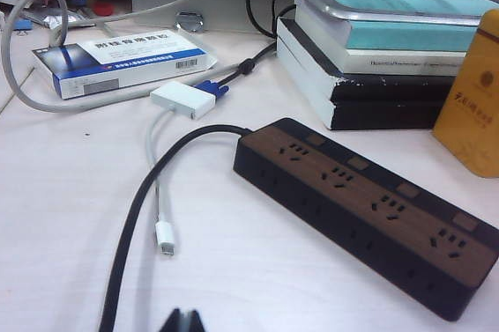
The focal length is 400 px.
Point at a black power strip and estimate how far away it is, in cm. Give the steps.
Pixel: (367, 210)
Edges: (256, 130), (482, 282)
Size in pixels = sqrt((482 - 256)^2 + (282 - 130)^2) = 272 px
True size ≈ 19.4 cm
Distance from the camera = focal length * true size / size in pixels = 400 * 19.4 / 272 = 28.5 cm
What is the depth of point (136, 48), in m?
0.51
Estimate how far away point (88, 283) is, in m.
0.25
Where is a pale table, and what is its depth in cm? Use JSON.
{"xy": [15, 236], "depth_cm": 27.4}
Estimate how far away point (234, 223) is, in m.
0.30
